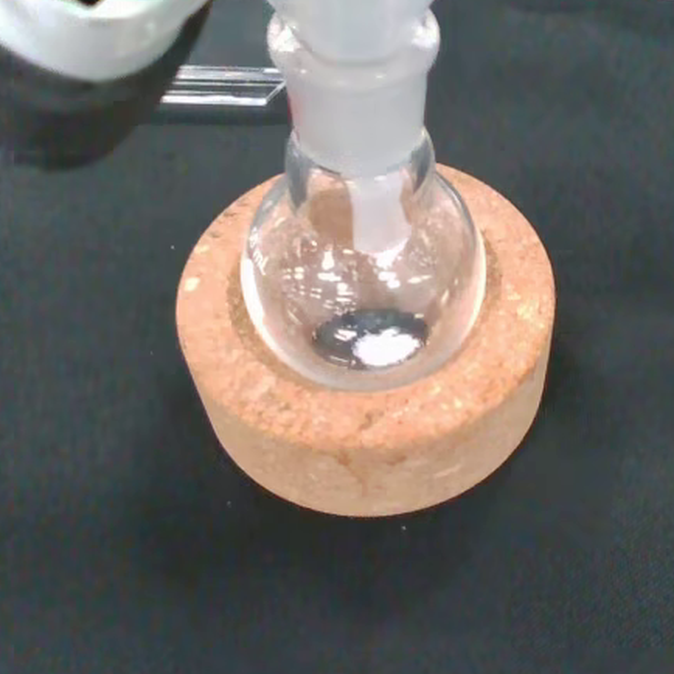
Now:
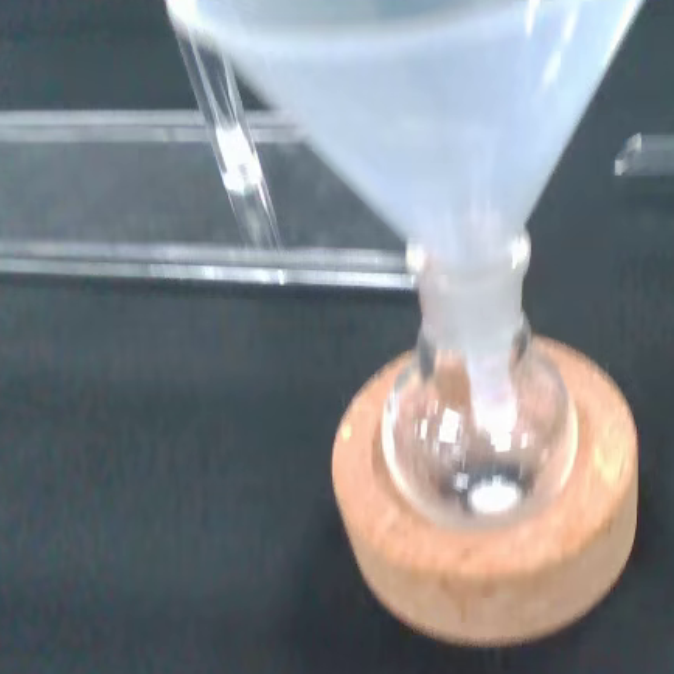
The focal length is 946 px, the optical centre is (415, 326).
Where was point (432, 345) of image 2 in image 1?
[305, 166]
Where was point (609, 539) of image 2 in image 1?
[531, 384]
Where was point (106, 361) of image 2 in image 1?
out of view
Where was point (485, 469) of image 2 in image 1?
[380, 315]
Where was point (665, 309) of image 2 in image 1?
[545, 120]
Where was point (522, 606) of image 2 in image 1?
[433, 472]
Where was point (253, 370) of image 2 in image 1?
[53, 218]
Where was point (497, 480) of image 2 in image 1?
[391, 329]
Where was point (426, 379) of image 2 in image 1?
[297, 210]
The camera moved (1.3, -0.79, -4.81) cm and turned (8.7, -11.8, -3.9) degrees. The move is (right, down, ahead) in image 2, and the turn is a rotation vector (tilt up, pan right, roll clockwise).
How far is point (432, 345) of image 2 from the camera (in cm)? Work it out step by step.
Match in image 1: (305, 166)
Lens distortion: small
Without the rotation = (305, 166) rotated by (-8.7, 11.8, 3.9) degrees = (507, 311)
Shift in x = 507 - 432 = 75 px
Pixels from centre = 507 - 415 = 92 px
Depth = (focal length * move right - pixels from centre * move ahead) / shift = (946 * 1.3 - 92 * (-4.81)) / 75 = (1229.8 - (-442.52)) / 75 = 1672.32 / 75 = 22.3 cm
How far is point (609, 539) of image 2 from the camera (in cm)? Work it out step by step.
Match in image 1: (531, 384)
Lens distortion: small
Without the rotation = (531, 384) rotated by (-8.7, 11.8, 3.9) degrees = (732, 553)
Shift in x = 732 - 609 = 123 px
Pixels from centre = 732 - 415 = 317 px
Depth = (focal length * move right - pixels from centre * move ahead) / shift = (946 * 1.3 - 317 * (-4.81)) / 123 = (1229.8 - (-1524.77)) / 123 = 2754.57 / 123 = 22.4 cm
